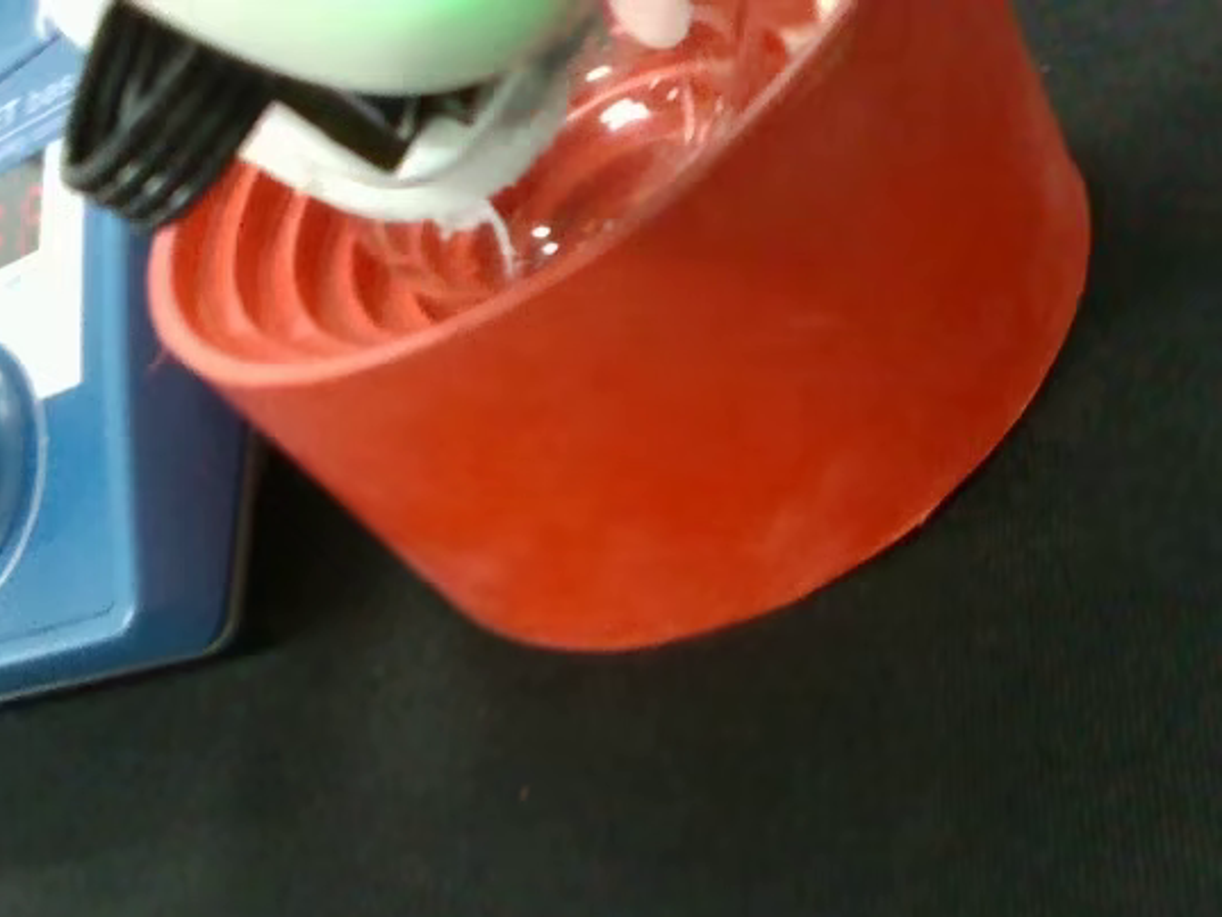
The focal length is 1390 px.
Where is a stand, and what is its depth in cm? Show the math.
Location: (722, 435)
Edges: (302, 464), (1080, 173)
Span in pixels = √((1080 − 302)² + (464 − 173)²) = 831 px
Real span ≈ 8.0 cm
Depth = focal length × real span / span in pixels = 1390 × 8.0 / 831 = 13.4 cm
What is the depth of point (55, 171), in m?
0.193
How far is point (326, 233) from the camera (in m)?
0.154
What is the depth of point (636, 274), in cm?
10.9
